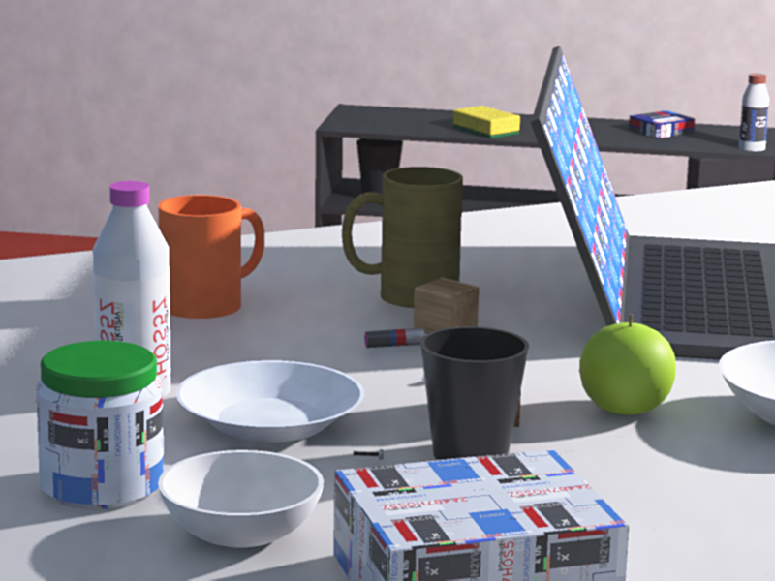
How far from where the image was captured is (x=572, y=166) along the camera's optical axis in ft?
5.703

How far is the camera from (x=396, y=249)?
1.789 metres

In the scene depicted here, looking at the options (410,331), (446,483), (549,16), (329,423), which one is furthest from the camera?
(549,16)

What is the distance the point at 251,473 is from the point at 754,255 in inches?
29.19

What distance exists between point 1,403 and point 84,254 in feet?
1.334

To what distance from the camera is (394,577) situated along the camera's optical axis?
1175mm

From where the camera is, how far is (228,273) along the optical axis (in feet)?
5.765

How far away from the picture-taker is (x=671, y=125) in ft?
11.432

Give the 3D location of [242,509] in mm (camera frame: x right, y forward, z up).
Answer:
(-98, 1357, -149)

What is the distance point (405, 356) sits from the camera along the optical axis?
167.3 cm

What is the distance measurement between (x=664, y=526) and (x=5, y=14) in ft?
13.494

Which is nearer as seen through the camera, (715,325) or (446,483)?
(446,483)

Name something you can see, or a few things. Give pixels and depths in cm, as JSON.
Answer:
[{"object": "laptop", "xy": [650, 271], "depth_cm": 187.8}, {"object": "mug", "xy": [206, 254], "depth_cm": 174.1}]

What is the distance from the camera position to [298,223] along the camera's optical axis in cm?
524.0

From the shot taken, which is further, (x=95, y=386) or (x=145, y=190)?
(x=145, y=190)

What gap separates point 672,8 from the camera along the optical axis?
4923mm

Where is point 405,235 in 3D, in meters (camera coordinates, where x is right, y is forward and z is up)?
(0.016, 1.780, 0.049)

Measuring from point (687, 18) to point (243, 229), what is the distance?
1275 mm
